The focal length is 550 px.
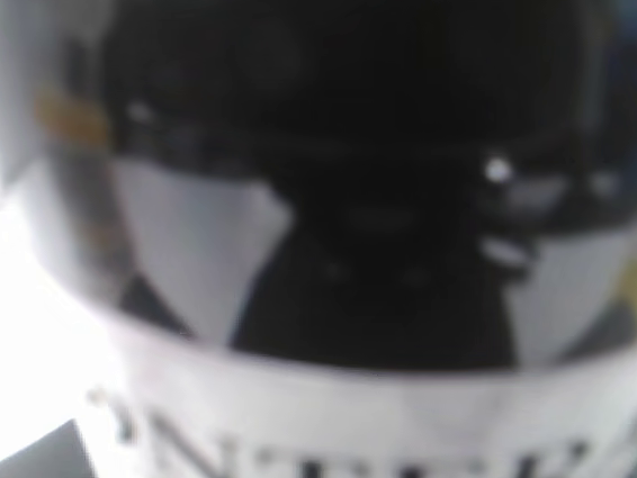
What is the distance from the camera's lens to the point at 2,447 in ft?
0.512

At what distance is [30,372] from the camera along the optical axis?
0.178 metres

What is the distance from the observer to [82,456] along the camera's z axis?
7.5 centimetres

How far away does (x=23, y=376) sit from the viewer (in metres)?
0.176

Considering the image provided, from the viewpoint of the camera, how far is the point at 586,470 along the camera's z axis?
0.235ft

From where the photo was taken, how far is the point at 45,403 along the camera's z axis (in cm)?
17.0

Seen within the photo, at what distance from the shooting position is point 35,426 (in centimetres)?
16.3
